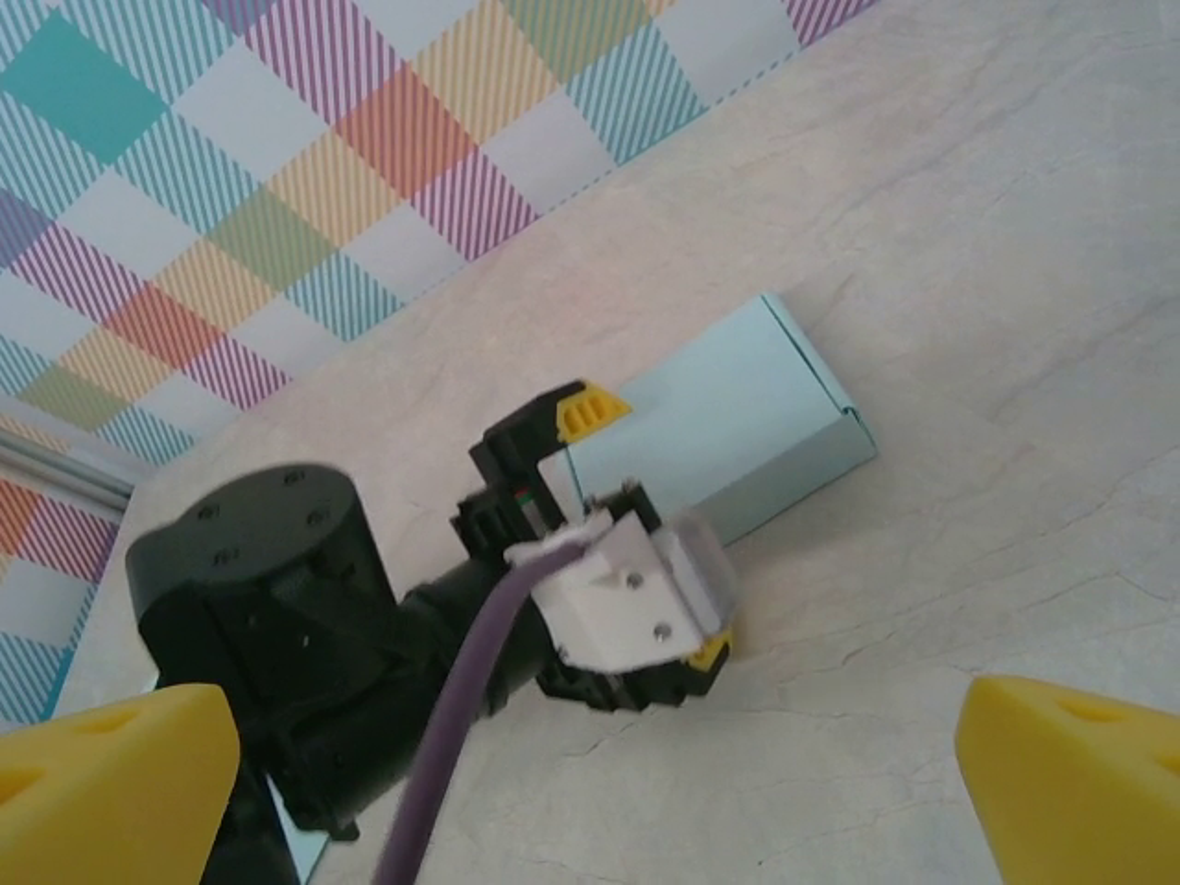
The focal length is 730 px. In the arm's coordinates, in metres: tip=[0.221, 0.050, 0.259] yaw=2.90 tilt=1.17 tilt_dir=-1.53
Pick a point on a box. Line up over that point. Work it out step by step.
Box: at (729, 434)
Spot straight below the gripper: (961, 876)
Offset right in the image ≈ -0.048 m
Offset up in the image ≈ 0.195 m
Image right, in the arm's axes = (cos(yaw), sin(yaw)) = (cos(2.90), sin(2.90)) = (-0.971, 0.239)
Image up, in the arm's axes = (-sin(yaw), cos(yaw)) = (-0.239, -0.971)
Move = offset right · image right + offset up · image up = -0.048 · (-0.971, 0.239) + 0.195 · (-0.239, -0.971) = (0.000, -0.201) m
Goal = tip + move = (0.221, 0.050) + (0.000, -0.201) = (0.221, -0.151) m
Distance to move = √(0.000² + (-0.201)²) = 0.201 m
Lined up before moving (within 0.02 m)? 0.201 ≥ 0.02, so no
